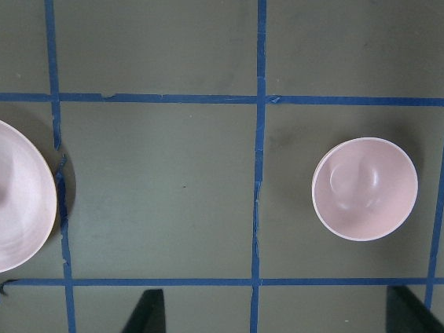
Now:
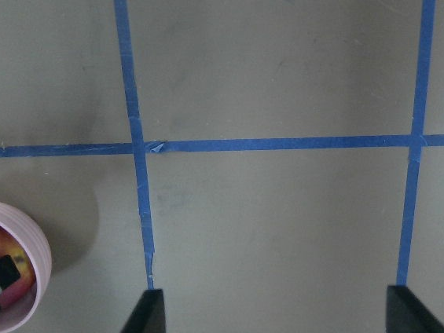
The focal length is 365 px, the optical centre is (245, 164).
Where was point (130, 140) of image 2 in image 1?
[256, 94]
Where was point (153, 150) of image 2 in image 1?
[272, 101]
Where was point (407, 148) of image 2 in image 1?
out of view
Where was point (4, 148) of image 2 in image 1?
[162, 96]
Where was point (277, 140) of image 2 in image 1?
[359, 98]
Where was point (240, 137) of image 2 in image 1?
[334, 94]
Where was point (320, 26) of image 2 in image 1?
[393, 21]
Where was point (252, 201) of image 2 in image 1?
[338, 142]
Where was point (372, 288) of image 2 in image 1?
[419, 214]
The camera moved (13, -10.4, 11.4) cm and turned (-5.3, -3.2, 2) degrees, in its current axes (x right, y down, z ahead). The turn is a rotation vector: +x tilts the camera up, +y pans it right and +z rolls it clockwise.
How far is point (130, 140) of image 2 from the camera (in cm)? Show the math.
Same point in image 1: (256, 94)
Lens distortion: small
Corrected for the turn = (256, 94) rotated by (5.3, 3.2, -2) degrees = (274, 57)
Shift in x = 274 - 130 = 144 px
Pixels from centre = 274 - 245 = 29 px
Depth = (focal length * move right - pixels from centre * move ahead) / shift = (365 * 13 - 29 * 11.4) / 144 = (4745 - 330.6) / 144 = 4414.4 / 144 = 30.7 cm
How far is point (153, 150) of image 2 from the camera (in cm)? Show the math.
Same point in image 1: (272, 101)
Lens distortion: small
Corrected for the turn = (272, 101) rotated by (5.3, 3.2, -2) degrees = (291, 64)
Shift in x = 291 - 153 = 138 px
Pixels from centre = 291 - 245 = 46 px
Depth = (focal length * move right - pixels from centre * move ahead) / shift = (365 * 13 - 46 * 11.4) / 138 = (4745 - 524.4) / 138 = 4220.6 / 138 = 30.6 cm
